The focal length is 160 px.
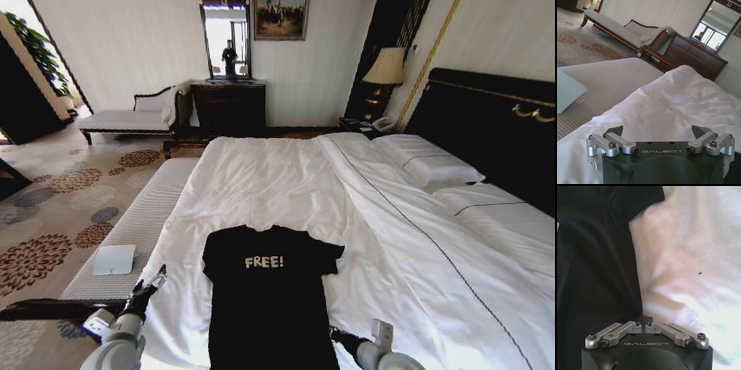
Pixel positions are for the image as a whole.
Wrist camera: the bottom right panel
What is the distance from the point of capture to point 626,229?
0.985 feet

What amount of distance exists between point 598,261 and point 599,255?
0.034 ft

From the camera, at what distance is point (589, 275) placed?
271 mm

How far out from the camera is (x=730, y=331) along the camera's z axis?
0.199 meters

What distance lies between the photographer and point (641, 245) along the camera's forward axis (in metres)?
0.281

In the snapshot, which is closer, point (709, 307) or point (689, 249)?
point (709, 307)

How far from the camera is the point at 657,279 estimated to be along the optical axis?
0.815 feet

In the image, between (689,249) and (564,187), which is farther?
(564,187)

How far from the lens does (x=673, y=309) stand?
8.82 inches

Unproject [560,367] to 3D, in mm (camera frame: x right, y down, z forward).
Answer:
(-132, 134, 226)

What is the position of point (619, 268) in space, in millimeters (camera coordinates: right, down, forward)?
(-48, -16, 263)

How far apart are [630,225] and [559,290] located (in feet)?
0.584

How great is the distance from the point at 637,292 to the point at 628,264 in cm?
5.3

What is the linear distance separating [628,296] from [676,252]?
100 millimetres

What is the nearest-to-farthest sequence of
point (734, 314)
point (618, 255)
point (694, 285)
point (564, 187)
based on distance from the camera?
point (734, 314) < point (694, 285) < point (618, 255) < point (564, 187)

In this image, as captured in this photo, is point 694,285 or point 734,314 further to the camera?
point 694,285

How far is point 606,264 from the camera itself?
0.273m

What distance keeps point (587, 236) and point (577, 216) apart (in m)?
0.071

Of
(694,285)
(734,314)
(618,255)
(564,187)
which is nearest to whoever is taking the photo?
(734,314)

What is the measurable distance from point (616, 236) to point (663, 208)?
97mm

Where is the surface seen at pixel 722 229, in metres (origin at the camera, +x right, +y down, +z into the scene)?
(0.102, -0.068, 0.240)

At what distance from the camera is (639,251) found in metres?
0.278

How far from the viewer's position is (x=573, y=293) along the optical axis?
0.264 metres
